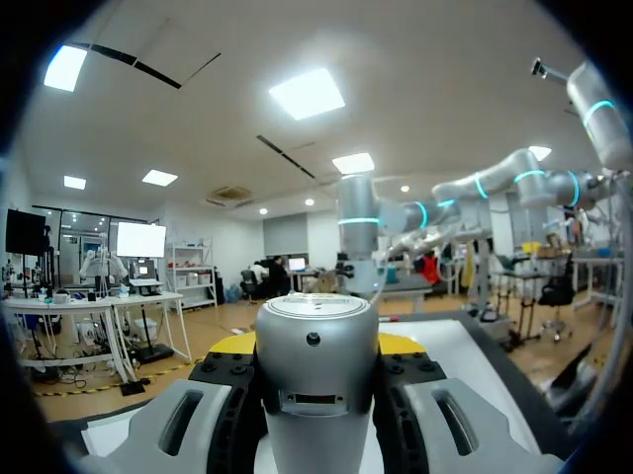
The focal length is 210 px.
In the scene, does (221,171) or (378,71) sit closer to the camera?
(378,71)

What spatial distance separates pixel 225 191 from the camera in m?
4.017

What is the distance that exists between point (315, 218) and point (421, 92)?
4221mm

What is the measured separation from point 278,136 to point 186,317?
3.546m

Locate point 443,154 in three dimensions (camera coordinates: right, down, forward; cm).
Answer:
(207.0, -151.8, 287.8)

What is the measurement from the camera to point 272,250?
5829 millimetres

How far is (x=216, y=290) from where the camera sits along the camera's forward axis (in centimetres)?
465.8

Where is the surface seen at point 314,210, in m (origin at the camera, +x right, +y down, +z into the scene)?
(-0.192, -0.886, 5.548)

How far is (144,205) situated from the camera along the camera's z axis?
12.440 feet

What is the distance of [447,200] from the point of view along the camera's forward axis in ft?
2.212

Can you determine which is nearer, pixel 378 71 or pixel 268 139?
pixel 378 71

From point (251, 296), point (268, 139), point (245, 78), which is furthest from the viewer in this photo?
point (251, 296)

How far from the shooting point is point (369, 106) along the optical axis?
6.361 feet

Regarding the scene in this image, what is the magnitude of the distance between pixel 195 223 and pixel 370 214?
5158 millimetres

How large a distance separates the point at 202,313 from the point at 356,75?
4628 millimetres

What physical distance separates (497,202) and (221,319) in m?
6.554

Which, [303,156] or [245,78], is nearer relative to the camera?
[245,78]

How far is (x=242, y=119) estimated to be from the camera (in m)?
1.997

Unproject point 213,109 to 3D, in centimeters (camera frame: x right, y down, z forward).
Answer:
(-116.8, -146.2, 169.7)

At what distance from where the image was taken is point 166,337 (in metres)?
2.126

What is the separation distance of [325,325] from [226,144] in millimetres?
3032

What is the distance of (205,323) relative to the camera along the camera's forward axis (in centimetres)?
302.3

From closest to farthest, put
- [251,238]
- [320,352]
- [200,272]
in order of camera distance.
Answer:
[320,352]
[200,272]
[251,238]
